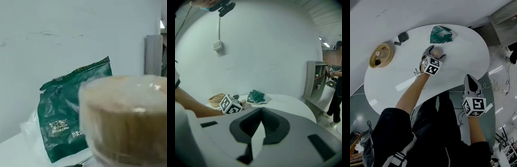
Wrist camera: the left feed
Compute the depth of the spot at pixel (106, 74) in camera coordinates.
1: 10.4 inches
2: 5.7 inches
3: 3.2 inches

2

Distance of the spot at pixel (132, 11) from the lens?
1: 24.4 inches
2: 111.2 inches
3: 52.1 inches
4: 237.3 inches

1

For the spot at pixel (129, 64) and the spot at pixel (39, 64), how much farther from the camera is the first?
1: 14.1 inches
2: 24.3 inches

1

Which one is more distant from the lens: the spot at pixel (139, 48) or the spot at pixel (64, 51)?
1: the spot at pixel (64, 51)
2: the spot at pixel (139, 48)

2

How far into the scene is the spot at pixel (134, 7), counting from the camera?
1: 25.4 inches
2: 14.0 inches

1

